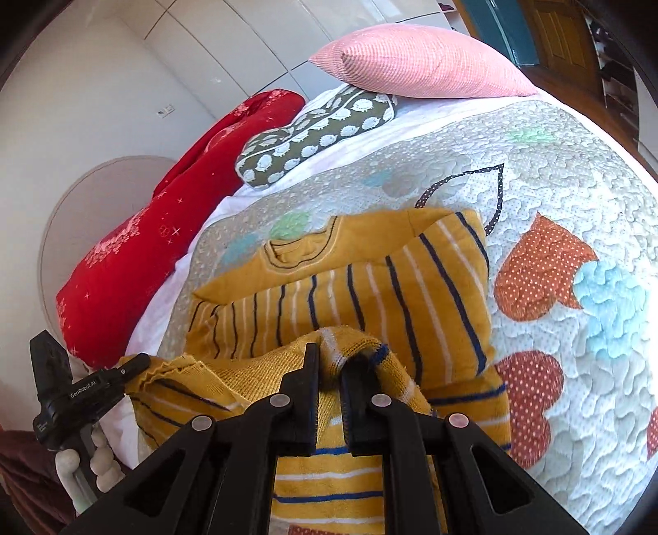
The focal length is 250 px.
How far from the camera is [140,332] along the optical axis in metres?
0.583

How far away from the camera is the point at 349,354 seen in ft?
0.344

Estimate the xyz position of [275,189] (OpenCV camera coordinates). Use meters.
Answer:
(-0.114, -0.219, 0.553)

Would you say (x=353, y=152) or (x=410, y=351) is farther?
(x=353, y=152)

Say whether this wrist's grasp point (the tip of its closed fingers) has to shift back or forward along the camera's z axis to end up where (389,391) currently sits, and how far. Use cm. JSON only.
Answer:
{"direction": "back", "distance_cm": 2.9}

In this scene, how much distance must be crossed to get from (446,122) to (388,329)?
400mm

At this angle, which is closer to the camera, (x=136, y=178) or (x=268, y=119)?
(x=268, y=119)

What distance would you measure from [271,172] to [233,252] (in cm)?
21.1

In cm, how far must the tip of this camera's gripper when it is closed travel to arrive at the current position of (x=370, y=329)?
7.9

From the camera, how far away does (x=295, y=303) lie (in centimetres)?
25.7

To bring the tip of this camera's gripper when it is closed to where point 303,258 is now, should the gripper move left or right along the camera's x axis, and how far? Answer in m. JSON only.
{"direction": "left", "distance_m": 0.028}

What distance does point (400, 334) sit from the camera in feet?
0.594

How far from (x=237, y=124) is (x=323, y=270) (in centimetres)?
97.2

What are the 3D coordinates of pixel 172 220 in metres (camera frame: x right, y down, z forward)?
(-0.426, -0.177, 0.603)

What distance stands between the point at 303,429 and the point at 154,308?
0.723 meters

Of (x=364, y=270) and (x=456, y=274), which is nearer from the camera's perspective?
(x=456, y=274)

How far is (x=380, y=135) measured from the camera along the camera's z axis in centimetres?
43.4

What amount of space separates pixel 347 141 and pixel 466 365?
50.5 cm

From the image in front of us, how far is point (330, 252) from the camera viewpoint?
0.300m

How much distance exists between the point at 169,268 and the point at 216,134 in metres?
0.755

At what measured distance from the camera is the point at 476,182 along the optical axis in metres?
0.237

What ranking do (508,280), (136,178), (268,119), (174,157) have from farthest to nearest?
(174,157)
(136,178)
(268,119)
(508,280)

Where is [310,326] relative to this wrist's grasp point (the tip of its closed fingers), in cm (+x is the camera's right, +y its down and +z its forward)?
(-1.4, 0.3, 10.5)

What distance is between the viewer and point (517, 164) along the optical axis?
20.6 centimetres

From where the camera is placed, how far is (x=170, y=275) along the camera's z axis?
0.667m

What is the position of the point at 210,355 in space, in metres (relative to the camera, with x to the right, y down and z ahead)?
(-0.153, 0.096, 0.307)

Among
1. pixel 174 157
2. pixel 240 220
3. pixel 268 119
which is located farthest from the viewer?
pixel 174 157
